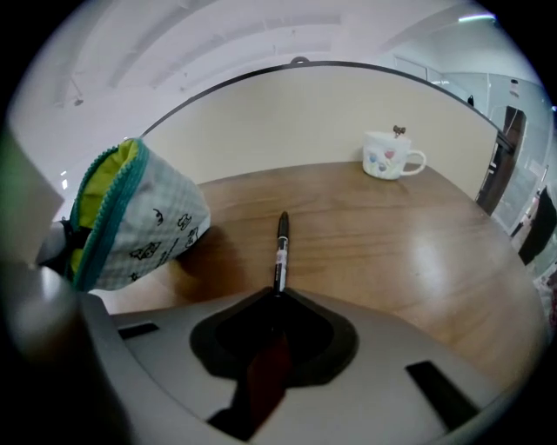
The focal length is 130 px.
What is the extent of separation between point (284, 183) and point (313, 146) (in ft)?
0.487

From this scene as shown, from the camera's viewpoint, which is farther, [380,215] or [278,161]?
[278,161]

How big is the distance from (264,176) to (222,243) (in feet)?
0.754

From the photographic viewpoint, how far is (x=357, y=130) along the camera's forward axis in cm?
26.9

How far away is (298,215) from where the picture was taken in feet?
0.616

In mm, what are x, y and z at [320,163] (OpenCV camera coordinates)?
(110, -166, 338)

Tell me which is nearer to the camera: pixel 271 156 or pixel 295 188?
pixel 295 188

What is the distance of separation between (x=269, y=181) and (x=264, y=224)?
0.506 ft

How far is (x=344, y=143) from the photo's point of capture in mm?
298

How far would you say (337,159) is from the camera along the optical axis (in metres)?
0.328

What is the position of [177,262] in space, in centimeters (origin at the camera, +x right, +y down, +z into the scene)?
(-15.1, 5.6, 15.7)

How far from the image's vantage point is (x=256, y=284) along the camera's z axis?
11.9 centimetres

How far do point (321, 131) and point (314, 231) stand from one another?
11.14 inches

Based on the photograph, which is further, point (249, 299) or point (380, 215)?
point (380, 215)

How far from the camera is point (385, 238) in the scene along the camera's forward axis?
0.129 meters

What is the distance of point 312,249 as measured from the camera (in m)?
0.140

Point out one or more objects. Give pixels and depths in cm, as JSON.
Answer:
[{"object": "barrel", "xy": [278, 251], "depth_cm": 13.8}]

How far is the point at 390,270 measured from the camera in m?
0.101
